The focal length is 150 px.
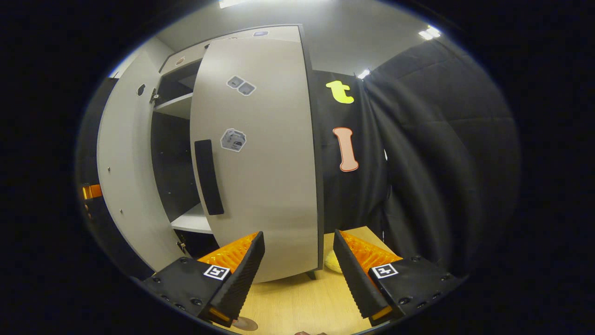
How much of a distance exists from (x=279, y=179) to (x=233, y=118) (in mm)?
163

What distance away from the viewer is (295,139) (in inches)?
11.60

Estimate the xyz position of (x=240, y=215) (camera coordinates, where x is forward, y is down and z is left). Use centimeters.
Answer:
(27.1, 10.3, 11.6)

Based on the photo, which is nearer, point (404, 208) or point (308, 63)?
point (308, 63)

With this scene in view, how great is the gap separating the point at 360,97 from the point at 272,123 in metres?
1.091

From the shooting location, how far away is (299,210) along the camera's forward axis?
326 millimetres

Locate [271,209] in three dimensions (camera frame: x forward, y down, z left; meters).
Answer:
(0.298, 0.092, 0.054)

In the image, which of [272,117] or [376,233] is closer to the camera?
[272,117]

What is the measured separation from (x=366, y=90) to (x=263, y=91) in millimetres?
1155

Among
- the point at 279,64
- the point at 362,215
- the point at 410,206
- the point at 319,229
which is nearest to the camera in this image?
the point at 279,64

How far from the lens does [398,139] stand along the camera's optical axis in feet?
2.603

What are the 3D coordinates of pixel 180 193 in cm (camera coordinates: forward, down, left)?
(43.1, 10.0, 45.0)

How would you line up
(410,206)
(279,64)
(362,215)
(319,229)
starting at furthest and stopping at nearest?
(362,215), (410,206), (319,229), (279,64)

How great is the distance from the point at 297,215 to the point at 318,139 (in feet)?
0.661

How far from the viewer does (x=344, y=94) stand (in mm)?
967

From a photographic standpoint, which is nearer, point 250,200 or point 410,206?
point 250,200

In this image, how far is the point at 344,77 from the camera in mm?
1001

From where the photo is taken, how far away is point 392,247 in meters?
0.807

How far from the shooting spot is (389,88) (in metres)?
0.723

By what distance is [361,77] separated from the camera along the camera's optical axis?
100.3 centimetres

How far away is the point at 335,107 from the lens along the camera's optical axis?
3.061ft

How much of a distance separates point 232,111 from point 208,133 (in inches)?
2.46

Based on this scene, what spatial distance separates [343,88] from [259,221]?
1.191 metres
